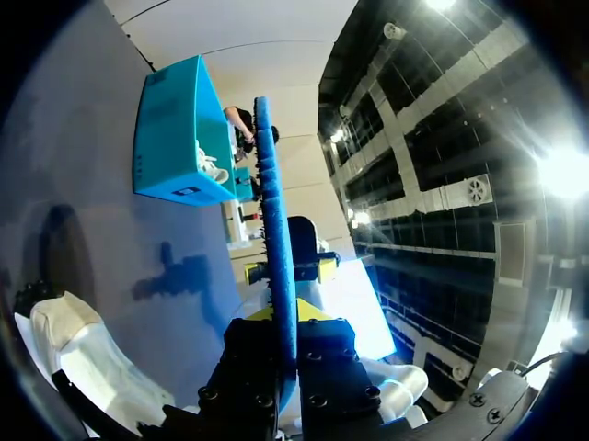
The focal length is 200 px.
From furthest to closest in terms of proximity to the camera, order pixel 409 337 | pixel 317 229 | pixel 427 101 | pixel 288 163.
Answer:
pixel 409 337 > pixel 427 101 > pixel 288 163 > pixel 317 229

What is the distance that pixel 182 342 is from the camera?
1.018 ft

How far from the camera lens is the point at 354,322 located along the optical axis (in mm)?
1537

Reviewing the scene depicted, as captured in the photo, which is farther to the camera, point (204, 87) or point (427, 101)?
point (427, 101)

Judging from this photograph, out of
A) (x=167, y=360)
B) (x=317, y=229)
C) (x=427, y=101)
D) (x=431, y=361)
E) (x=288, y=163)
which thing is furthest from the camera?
(x=431, y=361)

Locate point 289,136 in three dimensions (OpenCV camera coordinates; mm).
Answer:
(-48, -1335, 2714)

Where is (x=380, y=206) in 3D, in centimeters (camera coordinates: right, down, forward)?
(267.2, -57.6, 548.8)

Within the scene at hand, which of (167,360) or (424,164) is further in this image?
(424,164)

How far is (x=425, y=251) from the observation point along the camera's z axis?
13.727 feet

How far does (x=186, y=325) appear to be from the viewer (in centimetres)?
35.3

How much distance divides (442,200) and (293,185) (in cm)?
348.0

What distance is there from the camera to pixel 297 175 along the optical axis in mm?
2525

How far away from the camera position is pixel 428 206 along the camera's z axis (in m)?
3.819

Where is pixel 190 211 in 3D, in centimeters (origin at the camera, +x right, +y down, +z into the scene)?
(-31.2, -4.1, 54.0)

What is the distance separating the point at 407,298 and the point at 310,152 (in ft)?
16.774

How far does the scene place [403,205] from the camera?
4.594 metres

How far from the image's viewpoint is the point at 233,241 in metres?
1.798

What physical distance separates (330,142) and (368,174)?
6.977 feet

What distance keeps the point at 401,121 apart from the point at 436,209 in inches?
91.17

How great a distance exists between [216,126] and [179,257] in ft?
1.579

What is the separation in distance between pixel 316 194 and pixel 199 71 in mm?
2227

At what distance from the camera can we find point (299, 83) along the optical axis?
1909 millimetres

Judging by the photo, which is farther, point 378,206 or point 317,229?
point 378,206
